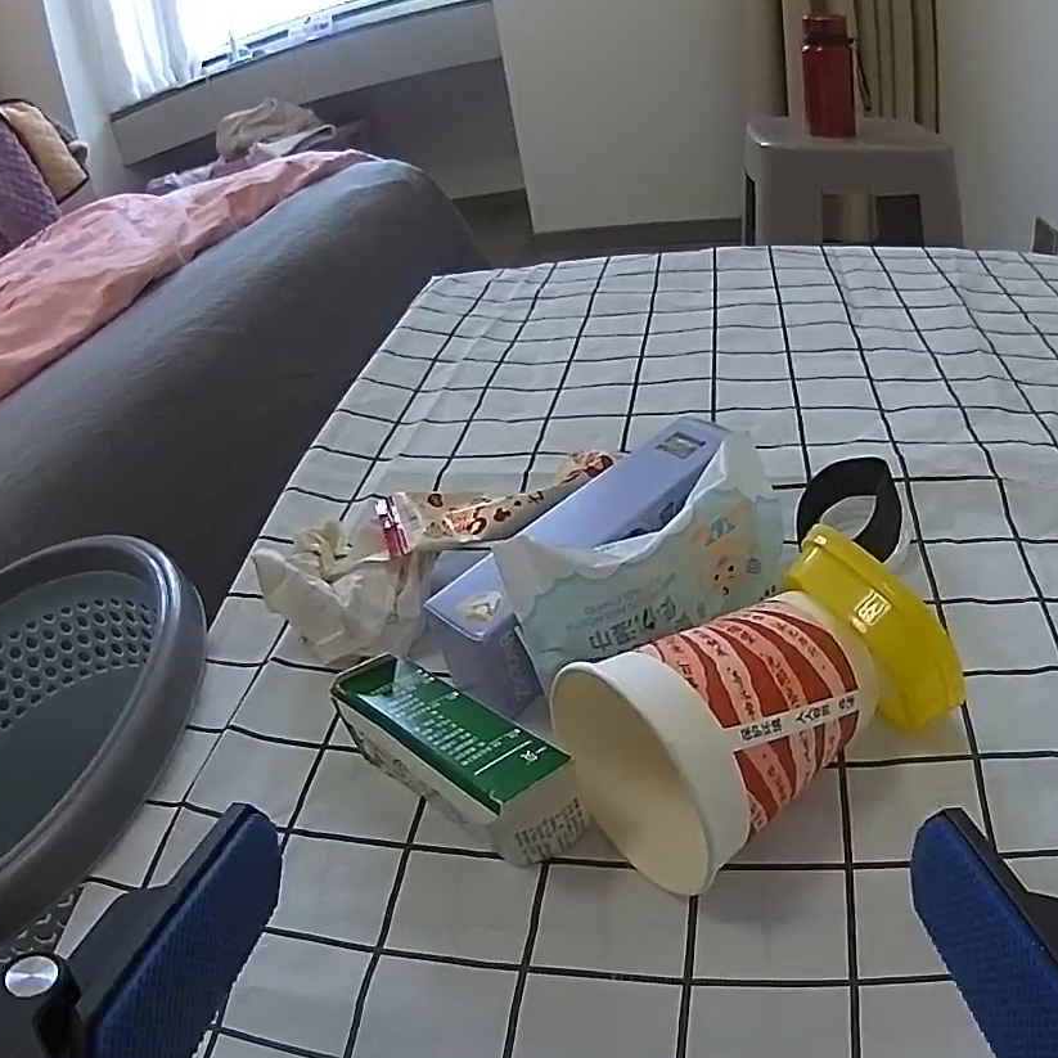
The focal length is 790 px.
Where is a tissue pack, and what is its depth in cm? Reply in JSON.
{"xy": [662, 568], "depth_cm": 25.6}
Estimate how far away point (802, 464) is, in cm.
37.5
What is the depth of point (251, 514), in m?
0.75
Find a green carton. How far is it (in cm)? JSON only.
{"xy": [457, 761], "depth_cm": 21.7}
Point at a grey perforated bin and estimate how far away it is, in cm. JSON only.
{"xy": [58, 684], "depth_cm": 42.7}
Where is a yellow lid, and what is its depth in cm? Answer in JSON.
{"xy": [881, 639], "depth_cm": 21.9}
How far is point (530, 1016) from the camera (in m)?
0.20
